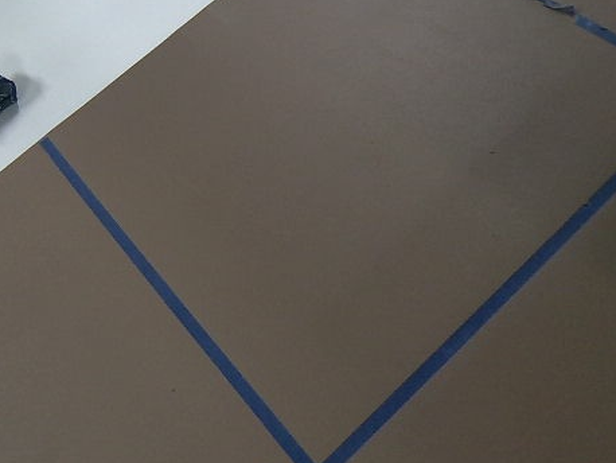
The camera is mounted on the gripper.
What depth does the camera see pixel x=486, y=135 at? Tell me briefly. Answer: From where the picture was taken, pixel x=486, y=135 is about 497 millimeters away.
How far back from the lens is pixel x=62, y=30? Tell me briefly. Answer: Relative to the camera, pixel x=62, y=30 sits at a depth of 805 millimeters.
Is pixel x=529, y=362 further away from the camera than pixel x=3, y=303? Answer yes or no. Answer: no
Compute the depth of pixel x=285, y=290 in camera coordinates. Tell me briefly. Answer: Pixel x=285, y=290 appears at a camera distance of 473 millimeters.
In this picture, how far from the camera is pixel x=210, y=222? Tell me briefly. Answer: The estimated depth of pixel x=210, y=222 from the camera is 512 millimeters.
